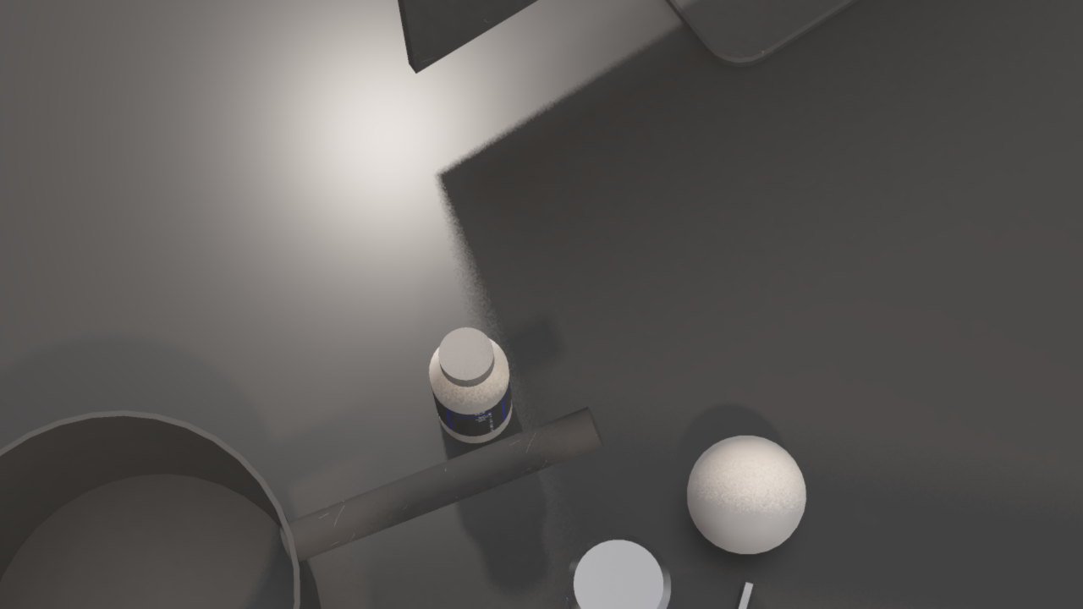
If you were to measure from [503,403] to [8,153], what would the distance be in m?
0.363

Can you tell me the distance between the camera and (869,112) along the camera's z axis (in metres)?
1.162

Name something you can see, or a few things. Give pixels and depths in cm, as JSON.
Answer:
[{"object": "bottle", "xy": [471, 386], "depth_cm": 101.1}]

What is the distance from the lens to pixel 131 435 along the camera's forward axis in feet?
3.325

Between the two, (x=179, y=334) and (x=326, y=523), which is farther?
(x=179, y=334)

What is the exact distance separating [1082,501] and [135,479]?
55.1 centimetres

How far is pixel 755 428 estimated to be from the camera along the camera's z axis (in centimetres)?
109.4

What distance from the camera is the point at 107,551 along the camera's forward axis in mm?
1071

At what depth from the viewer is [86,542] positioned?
1.072 metres

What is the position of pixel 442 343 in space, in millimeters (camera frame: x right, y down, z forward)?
(-53, 21, 1007)

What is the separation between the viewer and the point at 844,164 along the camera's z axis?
3.775ft

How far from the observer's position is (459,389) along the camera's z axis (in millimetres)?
1016

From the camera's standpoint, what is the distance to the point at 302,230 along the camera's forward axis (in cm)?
114.0

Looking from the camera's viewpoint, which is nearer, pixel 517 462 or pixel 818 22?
pixel 517 462

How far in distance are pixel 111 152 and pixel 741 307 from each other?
1.322 feet

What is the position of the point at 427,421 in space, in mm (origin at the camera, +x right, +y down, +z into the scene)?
(-67, 69, 1098)

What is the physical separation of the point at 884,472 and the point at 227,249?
0.417 m
